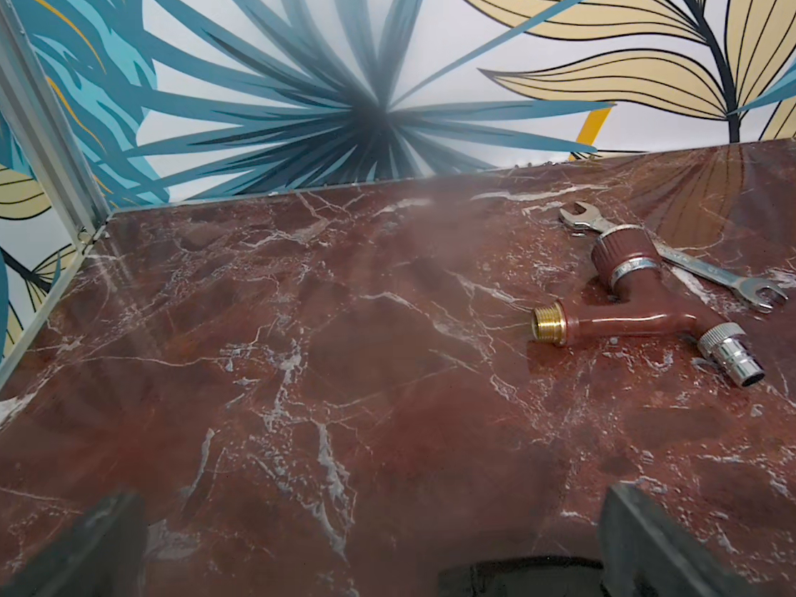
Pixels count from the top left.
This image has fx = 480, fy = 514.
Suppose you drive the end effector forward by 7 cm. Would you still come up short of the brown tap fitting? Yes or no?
Yes.
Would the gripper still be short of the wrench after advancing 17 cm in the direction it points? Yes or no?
Yes.
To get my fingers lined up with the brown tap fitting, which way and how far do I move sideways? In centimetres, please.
16.5 right
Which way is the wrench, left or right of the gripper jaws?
right
